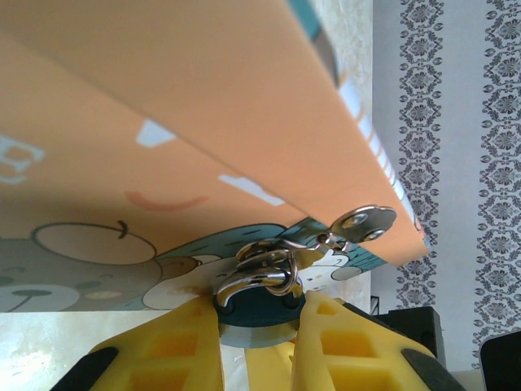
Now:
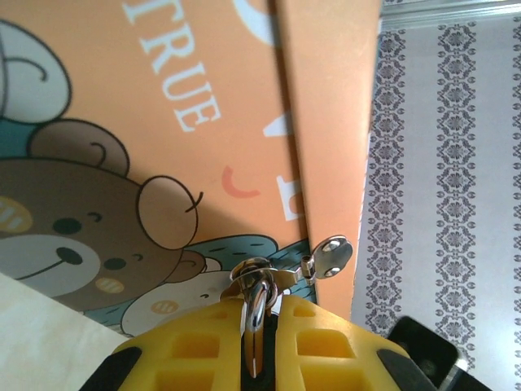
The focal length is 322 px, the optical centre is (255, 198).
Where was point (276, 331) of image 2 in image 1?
on the gripper
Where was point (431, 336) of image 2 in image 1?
moved
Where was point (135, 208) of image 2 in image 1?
moved
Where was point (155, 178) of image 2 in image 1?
moved
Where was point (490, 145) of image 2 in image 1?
out of view
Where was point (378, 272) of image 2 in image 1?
[494, 221]
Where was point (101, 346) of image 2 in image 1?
[136, 320]
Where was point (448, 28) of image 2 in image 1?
out of view
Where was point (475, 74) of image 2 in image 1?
out of view
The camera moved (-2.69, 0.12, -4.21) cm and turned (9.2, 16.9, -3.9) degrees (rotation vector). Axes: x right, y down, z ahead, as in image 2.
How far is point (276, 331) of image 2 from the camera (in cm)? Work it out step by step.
Match in image 1: it moves with the camera, so can't triangulate
Depth ≈ 7.0 cm
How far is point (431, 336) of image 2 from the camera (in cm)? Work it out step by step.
Match in image 1: it moved, so can't triangulate
Depth ≈ 20.5 cm
